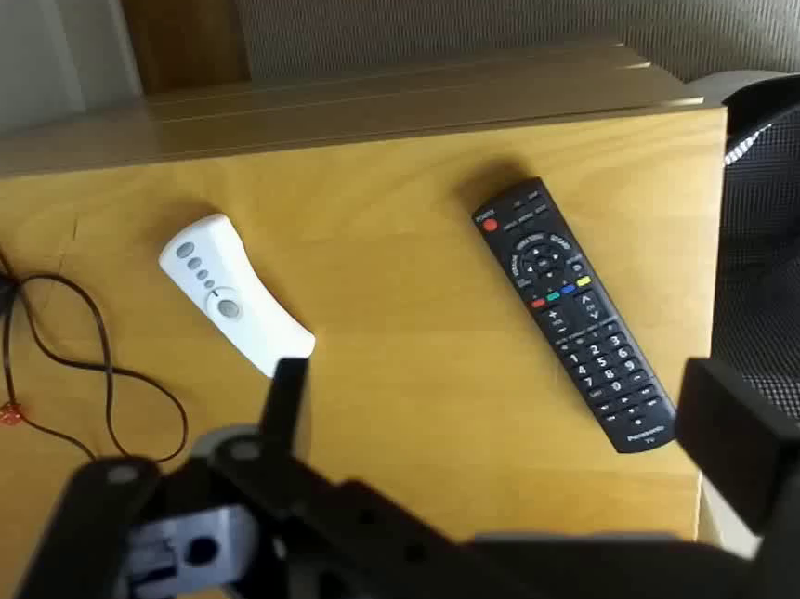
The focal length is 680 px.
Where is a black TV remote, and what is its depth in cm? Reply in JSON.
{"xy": [574, 313], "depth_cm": 45.5}
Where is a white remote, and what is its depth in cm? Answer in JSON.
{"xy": [241, 295], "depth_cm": 49.3}
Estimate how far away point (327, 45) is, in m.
1.19
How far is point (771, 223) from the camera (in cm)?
106.2
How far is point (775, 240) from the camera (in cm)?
106.6
